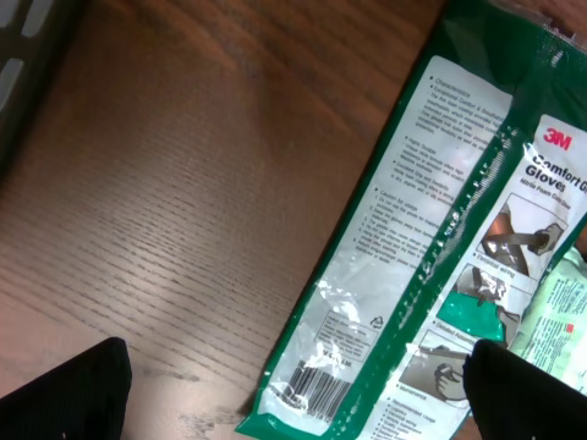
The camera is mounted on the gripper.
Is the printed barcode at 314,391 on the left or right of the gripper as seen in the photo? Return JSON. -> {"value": "right"}
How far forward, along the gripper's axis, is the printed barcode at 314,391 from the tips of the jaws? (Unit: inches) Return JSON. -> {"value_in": 4.2}
